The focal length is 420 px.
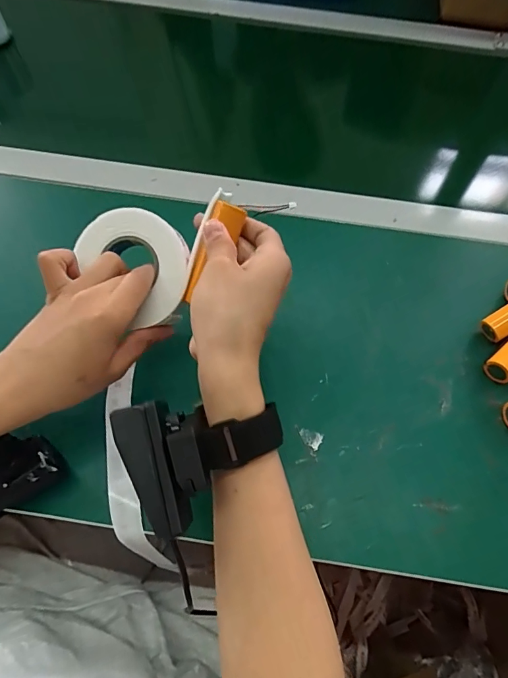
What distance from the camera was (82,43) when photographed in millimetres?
736

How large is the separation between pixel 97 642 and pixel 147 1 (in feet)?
2.507

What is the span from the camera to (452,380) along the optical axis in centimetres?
33.0

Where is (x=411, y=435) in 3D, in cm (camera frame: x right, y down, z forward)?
(12.0, 7.4, 30.8)

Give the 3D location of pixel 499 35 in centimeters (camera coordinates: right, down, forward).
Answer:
(33.2, -40.4, 57.0)

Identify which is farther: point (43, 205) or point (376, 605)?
point (376, 605)

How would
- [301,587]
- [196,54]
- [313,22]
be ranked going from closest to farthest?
[301,587] → [313,22] → [196,54]

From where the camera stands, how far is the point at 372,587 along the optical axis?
69.3 centimetres

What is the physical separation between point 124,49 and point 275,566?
33.51 inches

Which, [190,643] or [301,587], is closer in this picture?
[301,587]

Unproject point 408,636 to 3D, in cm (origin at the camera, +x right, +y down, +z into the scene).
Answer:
(26.8, 51.8, 68.6)

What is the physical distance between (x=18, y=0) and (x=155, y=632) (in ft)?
2.718

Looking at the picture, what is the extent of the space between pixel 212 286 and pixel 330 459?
15.6 cm

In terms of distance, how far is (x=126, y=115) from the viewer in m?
0.978

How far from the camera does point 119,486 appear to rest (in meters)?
0.293

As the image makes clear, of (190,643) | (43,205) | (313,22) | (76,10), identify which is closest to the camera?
(190,643)

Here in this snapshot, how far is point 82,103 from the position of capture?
3.107ft

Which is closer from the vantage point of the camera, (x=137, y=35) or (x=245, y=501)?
(x=245, y=501)

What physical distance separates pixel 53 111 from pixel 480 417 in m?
1.054

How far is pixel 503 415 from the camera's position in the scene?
0.311 m

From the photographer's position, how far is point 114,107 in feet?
3.116

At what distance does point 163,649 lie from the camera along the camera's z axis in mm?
340

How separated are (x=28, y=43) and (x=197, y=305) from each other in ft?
2.558
